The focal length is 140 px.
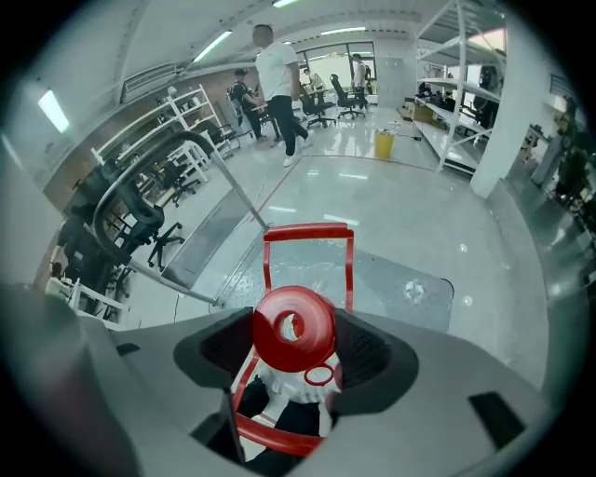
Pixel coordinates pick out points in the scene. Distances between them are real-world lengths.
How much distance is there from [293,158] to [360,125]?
163.0cm

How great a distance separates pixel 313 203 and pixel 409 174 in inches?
37.99

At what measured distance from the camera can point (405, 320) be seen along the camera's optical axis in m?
0.375

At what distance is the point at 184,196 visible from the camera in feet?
6.289

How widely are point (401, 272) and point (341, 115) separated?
11.766 feet

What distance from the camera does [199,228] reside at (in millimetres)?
428

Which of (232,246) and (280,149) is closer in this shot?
(232,246)

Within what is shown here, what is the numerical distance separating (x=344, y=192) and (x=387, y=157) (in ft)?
2.562

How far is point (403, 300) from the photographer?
1.359ft

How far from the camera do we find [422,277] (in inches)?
17.31

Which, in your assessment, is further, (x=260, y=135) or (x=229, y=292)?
(x=260, y=135)

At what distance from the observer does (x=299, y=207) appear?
1.070 m

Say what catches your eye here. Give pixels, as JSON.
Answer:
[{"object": "red carry handle", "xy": [306, 233]}, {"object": "red cap", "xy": [294, 329]}]

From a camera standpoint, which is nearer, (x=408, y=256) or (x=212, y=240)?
(x=212, y=240)

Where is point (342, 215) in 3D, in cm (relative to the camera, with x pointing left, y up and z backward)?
(-31.5, 16.3, -93.3)

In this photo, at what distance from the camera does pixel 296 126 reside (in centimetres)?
147.8

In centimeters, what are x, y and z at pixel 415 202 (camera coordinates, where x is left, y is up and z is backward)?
(-89.5, 27.6, -84.6)

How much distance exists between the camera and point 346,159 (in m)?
1.329
